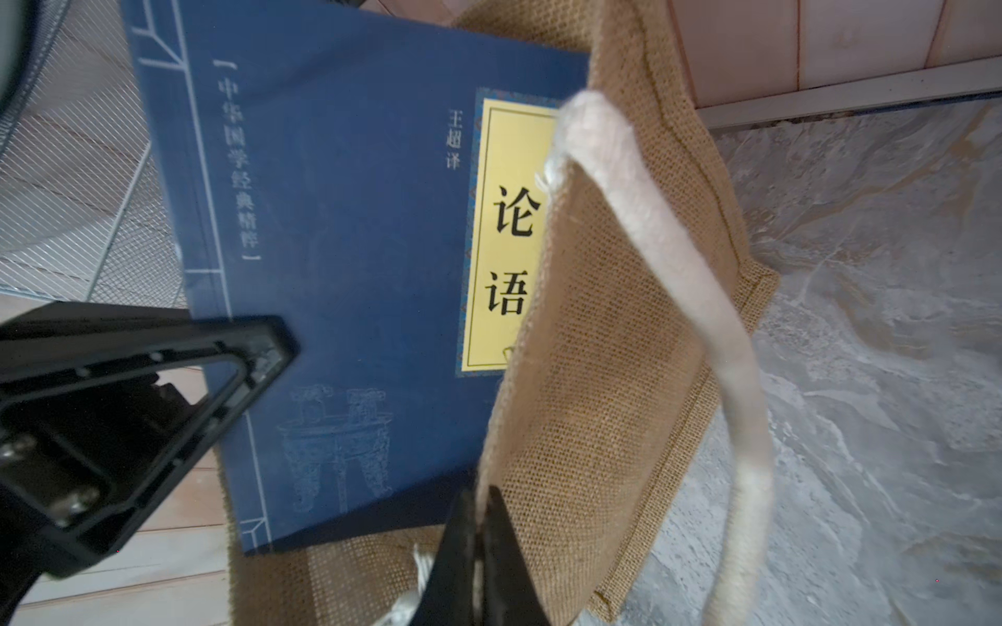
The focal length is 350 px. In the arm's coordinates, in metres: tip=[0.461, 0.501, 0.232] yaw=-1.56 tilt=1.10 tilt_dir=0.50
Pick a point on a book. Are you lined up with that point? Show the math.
Book: pixel (349, 135)
Spot straight below the gripper: (695, 497)
Gap right in the image ≈ -0.002 m
Gap up in the image ≈ 0.087 m
Image right, in the arm's axes = (cos(yaw), sin(yaw)) = (cos(-1.56), sin(-1.56)) = (0.011, -1.000)
Image up, in the arm's axes = (-sin(yaw), cos(yaw)) = (1.000, 0.011)
Move = gap right × image right + gap up × image up = -0.002 × (0.011, -1.000) + 0.087 × (1.000, 0.011) = (0.087, 0.003) m
Target = tip + move = (0.461, 0.501) + (0.087, 0.003) = (0.548, 0.504) m
Length of the move = √(0.087² + 0.003²) = 0.087 m
Lined up (within 0.02 m)? 0.087 ≥ 0.02, so no
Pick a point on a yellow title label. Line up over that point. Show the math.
Yellow title label: pixel (516, 127)
Spot straight below the gripper: (695, 497)
Gap right in the image ≈ 0.028 m, ignoring height (the point only appears left of the landing spot because of the viewpoint)
Gap up in the image ≈ 0.101 m
Image right, in the arm's axes = (cos(yaw), sin(yaw)) = (cos(-1.56), sin(-1.56)) = (0.011, -1.000)
Image up, in the arm's axes = (-sin(yaw), cos(yaw)) = (1.000, 0.011)
Move = gap right × image right + gap up × image up = 0.028 × (0.011, -1.000) + 0.101 × (1.000, 0.011) = (0.101, -0.027) m
Target = tip + move = (0.461, 0.501) + (0.101, -0.027) = (0.562, 0.474) m
Length of the move = √(0.101² + (-0.027)²) = 0.105 m
Lined up before the move (within 0.02 m)? 0.105 ≥ 0.02, so no
